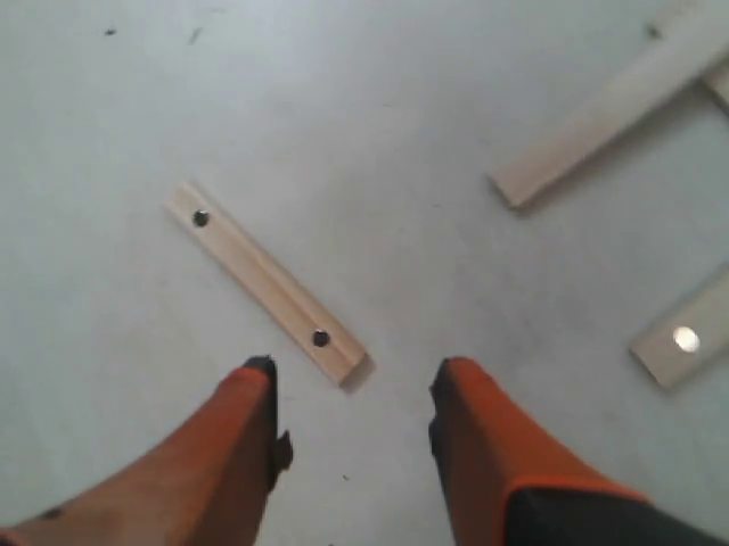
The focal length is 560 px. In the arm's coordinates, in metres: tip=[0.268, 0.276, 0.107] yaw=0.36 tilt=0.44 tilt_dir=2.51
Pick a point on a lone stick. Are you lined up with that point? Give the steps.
Lone stick: at (264, 281)
Where the gripper would land: (425, 329)
Offset right in the image ≈ -0.069 m
Offset up in the image ≈ 0.018 m
Image right, in the arm's axes = (cos(yaw), sin(yaw)) = (cos(0.36), sin(0.36)) = (0.936, 0.352)
Image up, in the arm's axes = (-sin(yaw), cos(yaw)) = (-0.352, 0.936)
Move = offset right × image right + offset up × image up = -0.069 × (0.936, 0.352) + 0.018 × (-0.352, 0.936) = (-0.071, -0.007) m
Goal = tip + move = (0.268, 0.276) + (-0.071, -0.007) = (0.197, 0.269) m
Length of the move = √((-0.071)² + (-0.007)²) = 0.071 m
Lined up (within 0.02 m)? 0.071 ≥ 0.02, so no
